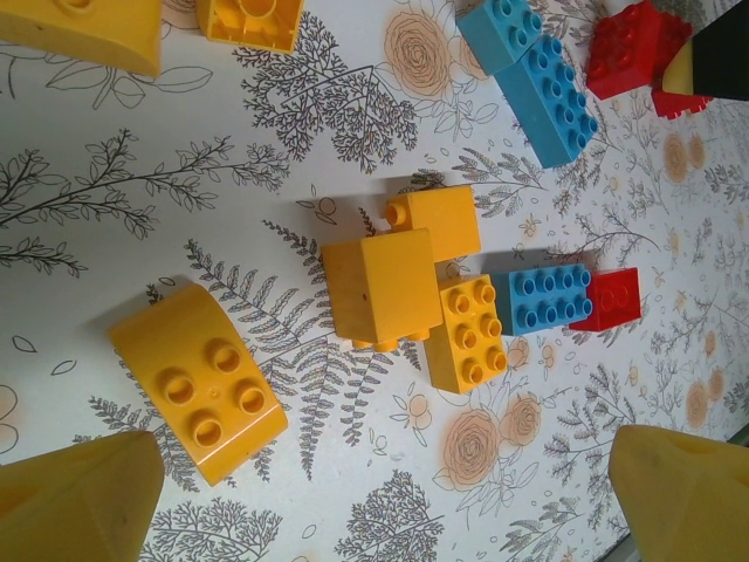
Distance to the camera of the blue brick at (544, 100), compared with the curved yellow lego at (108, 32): farther.
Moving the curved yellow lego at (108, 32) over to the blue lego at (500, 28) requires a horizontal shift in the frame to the right.
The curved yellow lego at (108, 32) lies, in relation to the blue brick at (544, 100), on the left side of it in the image.
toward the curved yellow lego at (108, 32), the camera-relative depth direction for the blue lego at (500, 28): closer
